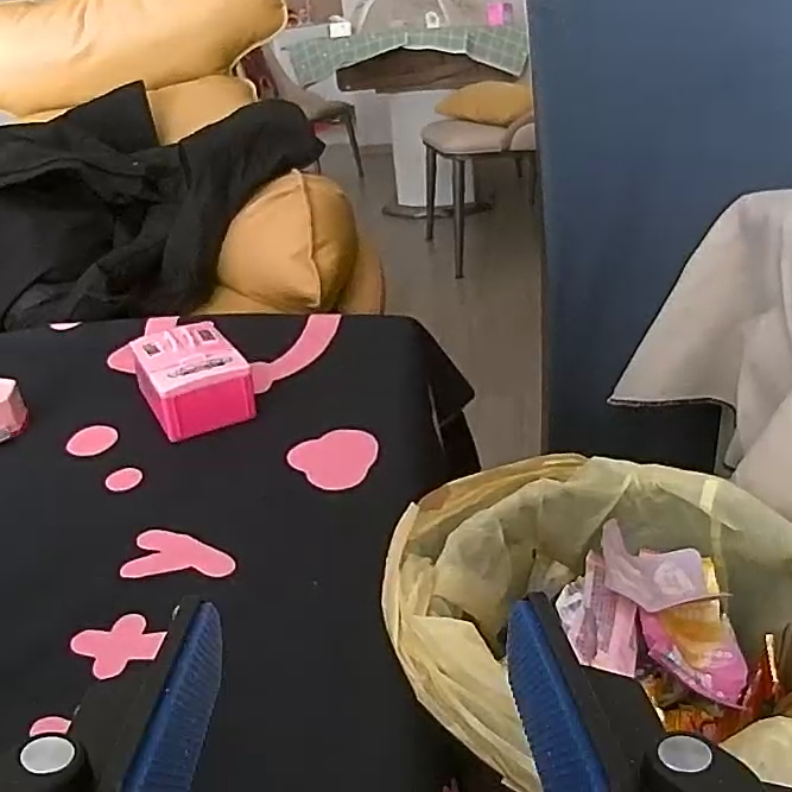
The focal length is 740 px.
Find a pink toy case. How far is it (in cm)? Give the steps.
Pixel: (198, 386)
Edge pixels: (144, 393), (247, 362)
Size in pixels = √((247 − 144)² + (393 − 362)²) = 108 px
Actual size ≈ 8.1 cm
Distance = focal length × actual size ÷ size in pixels = 740 × 8.1 ÷ 108 = 55.5 cm
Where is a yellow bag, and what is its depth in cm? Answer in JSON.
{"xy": [495, 536], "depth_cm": 41.3}
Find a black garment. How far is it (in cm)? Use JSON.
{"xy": [54, 220], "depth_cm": 83.6}
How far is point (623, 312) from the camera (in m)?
0.606
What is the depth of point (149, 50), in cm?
110.9
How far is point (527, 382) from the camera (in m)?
1.726
